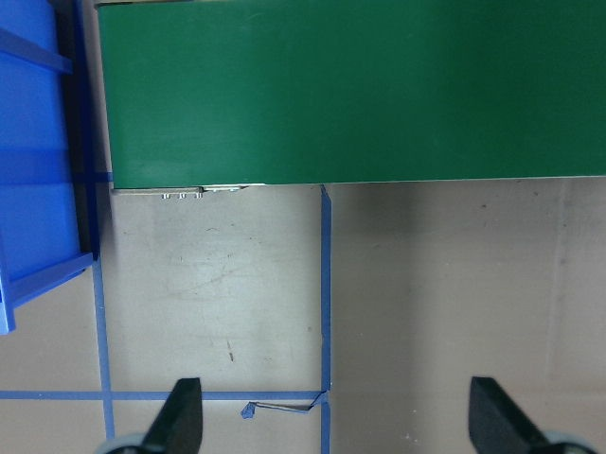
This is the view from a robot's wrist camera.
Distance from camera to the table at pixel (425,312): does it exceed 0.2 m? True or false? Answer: true
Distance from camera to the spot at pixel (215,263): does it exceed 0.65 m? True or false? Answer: false
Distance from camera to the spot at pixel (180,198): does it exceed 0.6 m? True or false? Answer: false
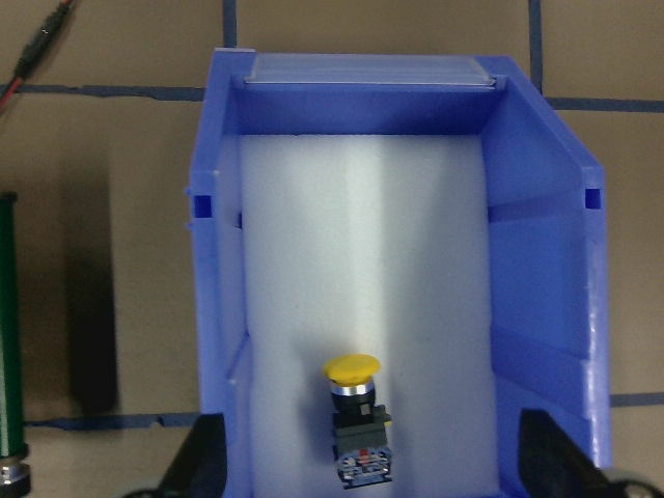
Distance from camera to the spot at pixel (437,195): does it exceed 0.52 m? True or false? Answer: false
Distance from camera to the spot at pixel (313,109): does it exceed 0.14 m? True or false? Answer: true
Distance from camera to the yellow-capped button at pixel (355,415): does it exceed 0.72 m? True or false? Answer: false
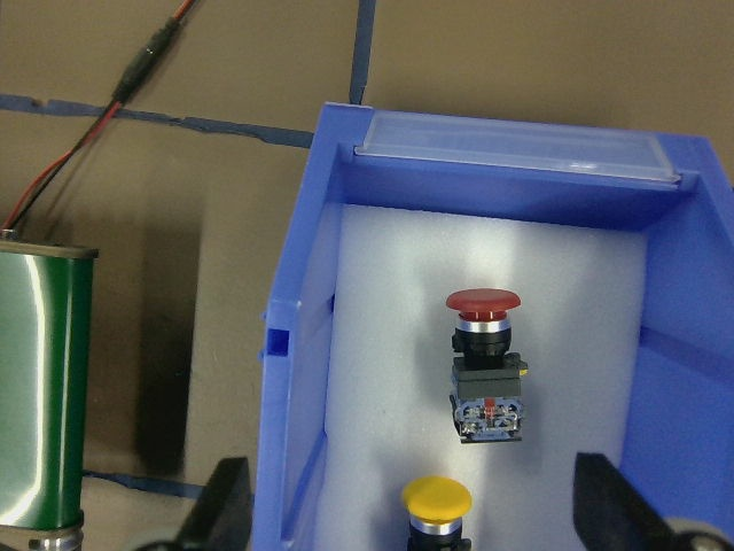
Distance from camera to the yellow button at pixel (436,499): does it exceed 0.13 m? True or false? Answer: true
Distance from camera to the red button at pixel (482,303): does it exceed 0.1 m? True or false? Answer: true
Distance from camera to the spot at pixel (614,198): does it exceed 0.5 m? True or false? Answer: false
